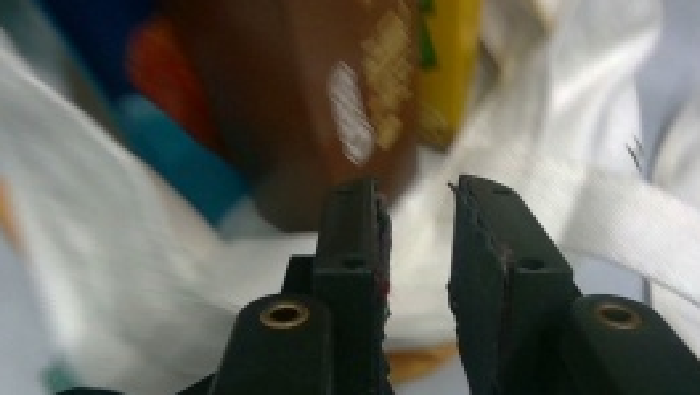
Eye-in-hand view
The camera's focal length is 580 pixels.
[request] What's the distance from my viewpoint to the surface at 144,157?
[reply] approximately 19 centimeters
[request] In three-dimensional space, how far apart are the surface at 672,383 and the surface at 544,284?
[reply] approximately 2 centimeters
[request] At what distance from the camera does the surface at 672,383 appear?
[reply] approximately 6 centimeters
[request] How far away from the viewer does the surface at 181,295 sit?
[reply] approximately 18 centimeters
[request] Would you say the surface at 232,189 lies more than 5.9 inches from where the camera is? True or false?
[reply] true
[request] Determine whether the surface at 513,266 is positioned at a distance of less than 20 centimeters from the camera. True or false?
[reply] true
